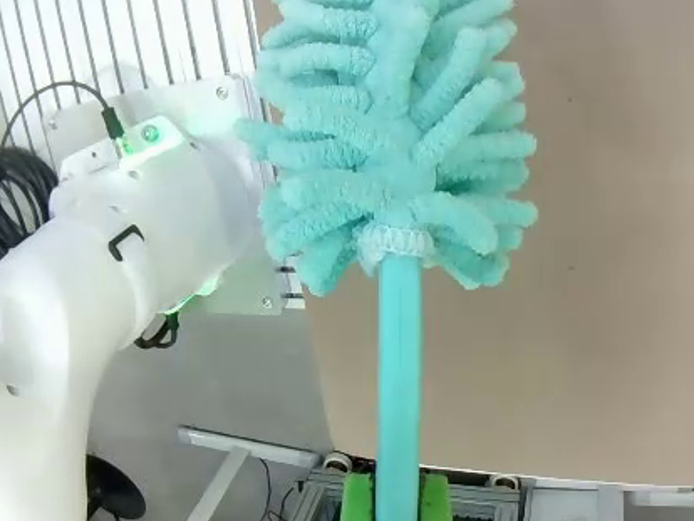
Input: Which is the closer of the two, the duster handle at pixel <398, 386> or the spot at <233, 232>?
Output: the duster handle at pixel <398, 386>
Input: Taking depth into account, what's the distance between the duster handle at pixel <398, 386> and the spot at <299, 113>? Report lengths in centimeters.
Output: 6 centimeters
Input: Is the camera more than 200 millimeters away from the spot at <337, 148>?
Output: no
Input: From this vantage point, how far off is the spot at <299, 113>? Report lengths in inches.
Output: 5 inches
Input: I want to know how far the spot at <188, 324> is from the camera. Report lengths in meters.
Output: 1.65 meters
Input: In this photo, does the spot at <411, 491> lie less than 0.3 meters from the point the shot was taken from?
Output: yes
